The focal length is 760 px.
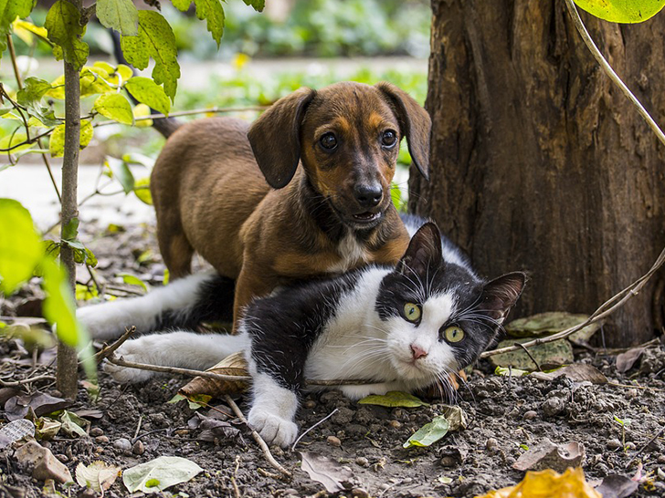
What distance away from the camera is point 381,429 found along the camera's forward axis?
2660 mm

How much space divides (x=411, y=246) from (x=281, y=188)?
642mm

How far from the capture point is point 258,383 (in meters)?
2.84

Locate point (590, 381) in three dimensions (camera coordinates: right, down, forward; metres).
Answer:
(1.04, 0.54, 3.07)

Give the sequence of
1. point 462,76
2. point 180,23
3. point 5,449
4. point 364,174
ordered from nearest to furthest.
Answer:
point 5,449 < point 364,174 < point 462,76 < point 180,23

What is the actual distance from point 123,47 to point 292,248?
1192 millimetres

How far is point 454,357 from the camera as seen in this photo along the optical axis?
9.26 feet

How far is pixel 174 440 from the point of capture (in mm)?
2531

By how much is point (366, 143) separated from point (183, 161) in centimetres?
131

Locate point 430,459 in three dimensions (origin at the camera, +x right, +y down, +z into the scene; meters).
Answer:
(0.32, 0.68, 2.46)

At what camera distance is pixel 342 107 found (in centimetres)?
314

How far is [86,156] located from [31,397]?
5.46 metres

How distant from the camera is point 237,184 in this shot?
3.77 meters

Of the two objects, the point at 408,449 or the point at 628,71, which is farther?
the point at 628,71

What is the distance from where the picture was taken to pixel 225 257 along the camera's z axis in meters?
3.73

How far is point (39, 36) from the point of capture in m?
3.22

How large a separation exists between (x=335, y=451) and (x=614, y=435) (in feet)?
3.06

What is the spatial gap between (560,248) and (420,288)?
913 millimetres

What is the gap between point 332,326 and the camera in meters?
3.01

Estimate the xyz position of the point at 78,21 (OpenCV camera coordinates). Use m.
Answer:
(-0.76, -0.68, 2.25)

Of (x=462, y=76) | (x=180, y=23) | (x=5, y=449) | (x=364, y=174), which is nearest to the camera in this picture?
(x=5, y=449)

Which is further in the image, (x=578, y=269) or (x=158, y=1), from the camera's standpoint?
(x=578, y=269)

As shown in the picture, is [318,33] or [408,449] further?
[318,33]
